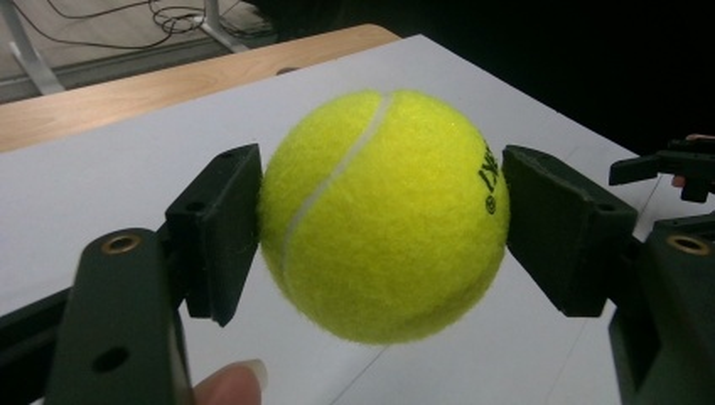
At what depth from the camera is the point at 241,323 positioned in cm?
21.9

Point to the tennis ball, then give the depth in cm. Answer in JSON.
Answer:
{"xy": [383, 215], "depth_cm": 8.2}

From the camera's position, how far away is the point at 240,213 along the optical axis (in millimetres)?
91

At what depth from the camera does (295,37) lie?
6.239 feet

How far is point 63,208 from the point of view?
25.2 cm

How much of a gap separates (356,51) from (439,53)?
128 mm

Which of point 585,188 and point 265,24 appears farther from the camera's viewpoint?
point 265,24

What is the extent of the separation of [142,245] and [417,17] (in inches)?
49.75

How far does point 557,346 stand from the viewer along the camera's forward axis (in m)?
0.254

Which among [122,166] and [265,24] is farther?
[265,24]

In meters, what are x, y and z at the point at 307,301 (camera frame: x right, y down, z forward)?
(-0.012, 0.025, 0.093)

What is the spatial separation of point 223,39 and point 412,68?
63.51 inches

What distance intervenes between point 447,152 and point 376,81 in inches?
16.07

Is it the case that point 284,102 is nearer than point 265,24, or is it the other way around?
point 284,102

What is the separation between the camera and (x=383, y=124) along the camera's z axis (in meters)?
0.087

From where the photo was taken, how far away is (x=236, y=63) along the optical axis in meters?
0.474

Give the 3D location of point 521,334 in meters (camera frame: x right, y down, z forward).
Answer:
(0.117, 0.094, 0.255)

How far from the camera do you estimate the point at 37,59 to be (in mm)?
1386
